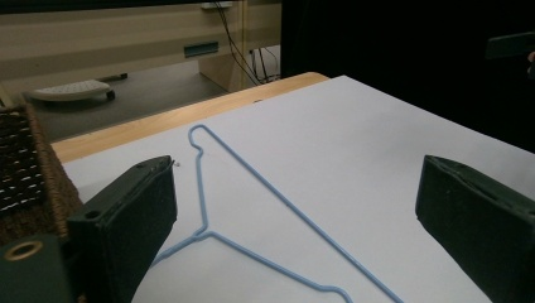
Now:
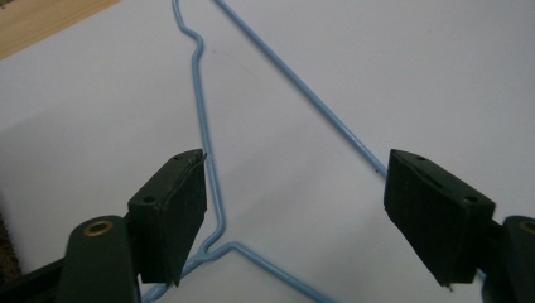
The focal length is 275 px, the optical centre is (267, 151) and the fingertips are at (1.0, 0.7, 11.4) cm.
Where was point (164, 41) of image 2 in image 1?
[182, 149]
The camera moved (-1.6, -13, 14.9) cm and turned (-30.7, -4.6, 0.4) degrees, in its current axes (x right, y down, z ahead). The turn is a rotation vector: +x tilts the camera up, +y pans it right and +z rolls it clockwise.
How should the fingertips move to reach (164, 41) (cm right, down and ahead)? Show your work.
In image 1: (182, 149)
Lens distortion: small
Without the rotation = (182, 149) rotated by (30.7, 4.6, -0.4) degrees = (194, -12)
Parallax in y = -12 - 41 = -53 px
Pixels from centre = -12 - 151 = -163 px
Depth = (focal length × move down - pixels from centre × move ahead) / parallax = (275 × (-13) - (-163) × 14.9) / (-53) = (-3575 - (-2428.7)) / (-53) = -1146.3 / (-53) = 21.6 cm
Right of the camera = (x - centre x) × depth / focal length = (164 - 267) × 21.6 / 275 = -8.1 cm
Down from the camera = (y - centre y) × depth / focal length = (41 - 151) × 21.6 / 275 = -8.6 cm
Offset = (right, down, depth) - fingertips = (-8.1, -8.6, 21.6) - (1.0, 0.7, 11.4) = (-9.1, -9.3, 10.2) cm
Between the fingers? no
